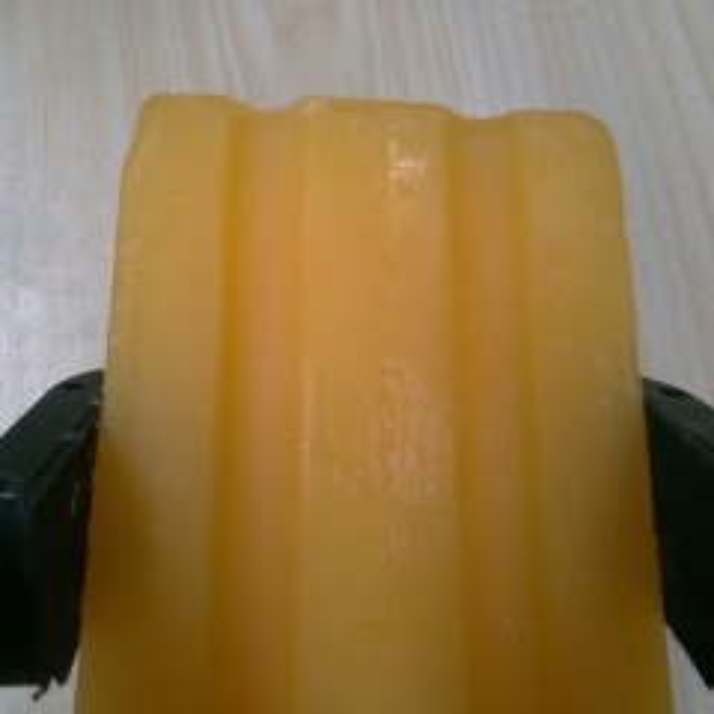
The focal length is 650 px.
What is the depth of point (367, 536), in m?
0.074
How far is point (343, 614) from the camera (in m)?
0.072
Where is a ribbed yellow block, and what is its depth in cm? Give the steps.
Pixel: (373, 551)
Opposite edges: (105, 406), (641, 406)
Size in pixels = 641 - 105 = 536 px
True size ≈ 6.5 cm
Distance from the camera = focal length × true size / size in pixels = 650 × 6.5 / 536 = 7.9 cm
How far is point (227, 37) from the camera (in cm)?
20.3
